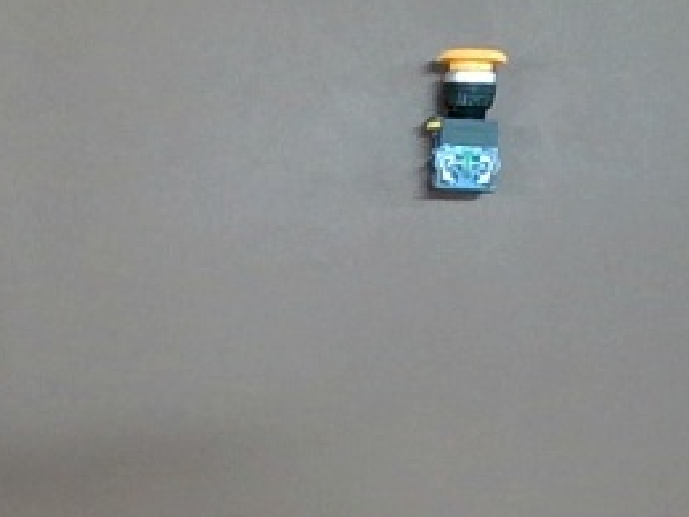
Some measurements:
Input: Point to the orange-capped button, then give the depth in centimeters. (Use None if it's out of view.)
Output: x=467, y=120, 59.2 cm
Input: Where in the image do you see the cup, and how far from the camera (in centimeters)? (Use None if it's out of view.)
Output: None
